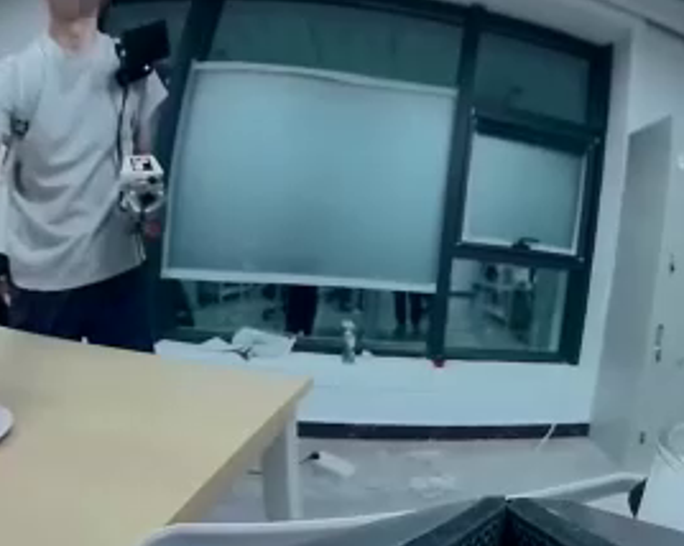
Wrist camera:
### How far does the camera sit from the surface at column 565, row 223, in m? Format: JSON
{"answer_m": 2.12}

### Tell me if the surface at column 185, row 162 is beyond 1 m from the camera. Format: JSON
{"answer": true}

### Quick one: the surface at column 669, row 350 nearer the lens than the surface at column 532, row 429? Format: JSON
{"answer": true}

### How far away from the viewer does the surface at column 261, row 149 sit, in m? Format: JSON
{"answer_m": 2.32}

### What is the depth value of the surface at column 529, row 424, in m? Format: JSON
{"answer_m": 1.82}

